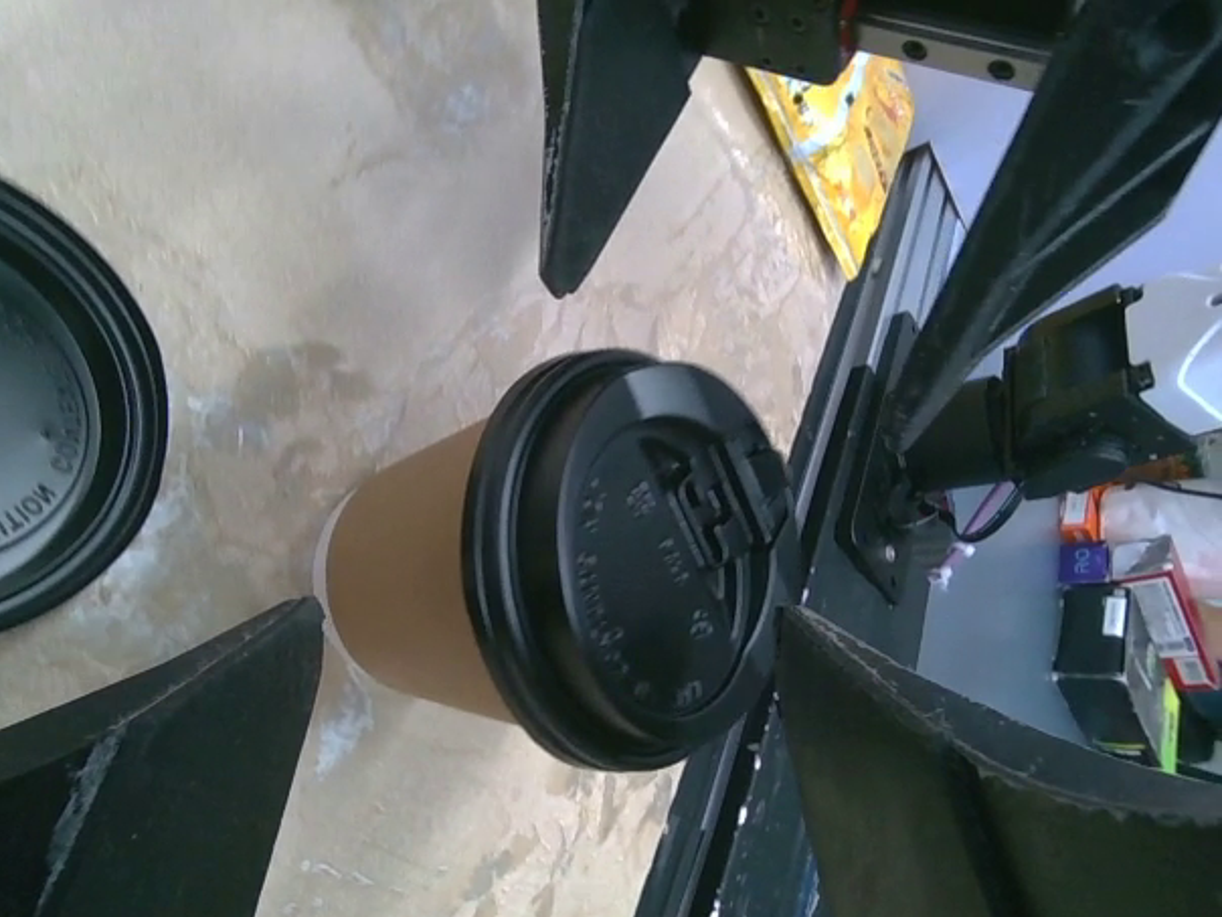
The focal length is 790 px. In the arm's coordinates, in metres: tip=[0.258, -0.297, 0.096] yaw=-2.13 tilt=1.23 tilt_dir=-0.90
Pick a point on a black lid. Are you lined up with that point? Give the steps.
Black lid: at (630, 551)
Spot straight below the gripper: (543, 622)
Offset right in the picture ~ 0.012 m
Offset up in the picture ~ 0.013 m
Picture right, in the arm's axes = (cos(yaw), sin(yaw)) = (cos(-2.13), sin(-2.13)) = (-0.531, -0.848)
Picture up, in the arm's axes = (-sin(yaw), cos(yaw)) = (0.848, -0.531)
Move = offset right * picture right + offset up * picture up = 0.012 * (-0.531, -0.848) + 0.013 * (0.848, -0.531) = (0.005, -0.017) m
Target = tip + move = (0.258, -0.297) + (0.005, -0.017) = (0.263, -0.314) m
Length of the move = sqrt(0.005**2 + (-0.017)**2) = 0.018 m
Lined up (within 0.02 m)? 0.018 < 0.02, so yes
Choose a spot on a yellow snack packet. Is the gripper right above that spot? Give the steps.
Yellow snack packet: at (842, 132)
Spot straight below the gripper: (543, 622)
Offset right in the picture ~ 0.272 m
Offset up in the picture ~ 0.294 m
Picture right, in the arm's axes = (cos(yaw), sin(yaw)) = (cos(-2.13), sin(-2.13)) = (-0.531, -0.848)
Picture up, in the arm's axes = (-sin(yaw), cos(yaw)) = (0.848, -0.531)
Move = offset right * picture right + offset up * picture up = 0.272 * (-0.531, -0.848) + 0.294 * (0.848, -0.531) = (0.105, -0.387) m
Target = tip + move = (0.258, -0.297) + (0.105, -0.387) = (0.363, -0.684) m
Length of the move = sqrt(0.105**2 + (-0.387)**2) = 0.401 m
Lined up (within 0.02 m)? 0.401 >= 0.02, so no
